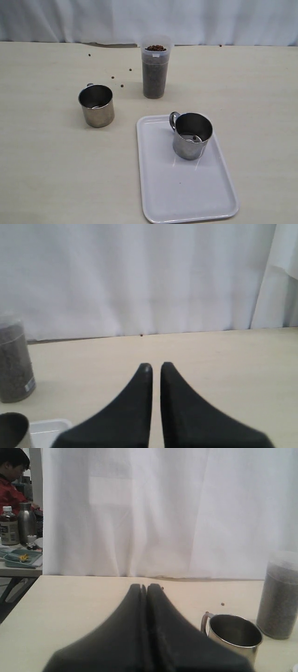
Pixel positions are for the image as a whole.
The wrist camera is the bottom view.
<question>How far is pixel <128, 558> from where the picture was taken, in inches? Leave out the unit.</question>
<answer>27.0</answer>
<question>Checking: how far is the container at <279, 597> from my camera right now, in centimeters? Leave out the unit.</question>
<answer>46.2</answer>
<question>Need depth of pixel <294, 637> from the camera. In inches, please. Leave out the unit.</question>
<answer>19.4</answer>
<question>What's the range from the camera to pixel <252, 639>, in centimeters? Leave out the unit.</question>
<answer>37.6</answer>
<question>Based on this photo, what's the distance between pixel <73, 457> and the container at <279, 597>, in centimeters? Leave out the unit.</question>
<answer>57.2</answer>
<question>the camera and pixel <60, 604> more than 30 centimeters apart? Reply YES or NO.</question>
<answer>YES</answer>
